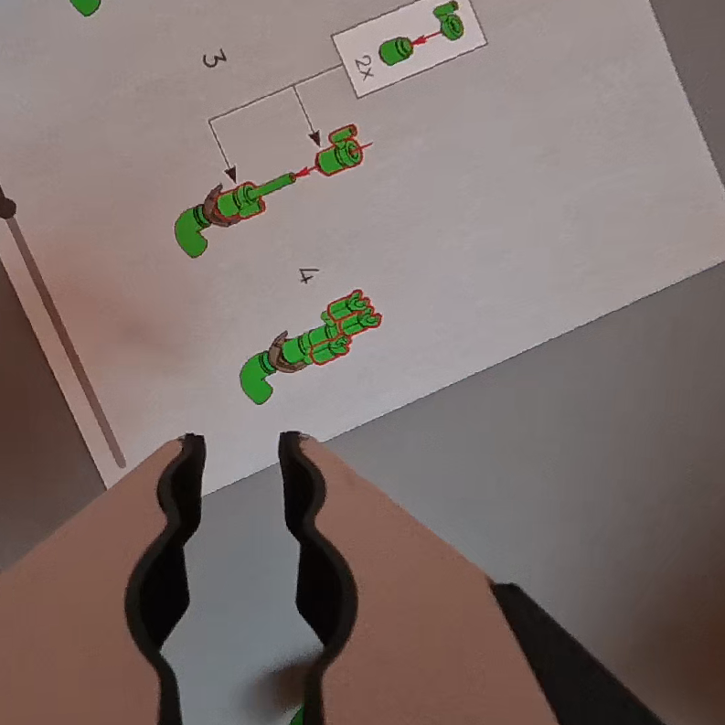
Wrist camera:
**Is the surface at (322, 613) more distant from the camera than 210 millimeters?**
no

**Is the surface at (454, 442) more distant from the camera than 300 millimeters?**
no

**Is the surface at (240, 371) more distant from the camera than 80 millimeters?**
yes

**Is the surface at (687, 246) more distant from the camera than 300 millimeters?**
no

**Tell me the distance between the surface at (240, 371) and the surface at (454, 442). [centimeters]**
5.7 centimeters

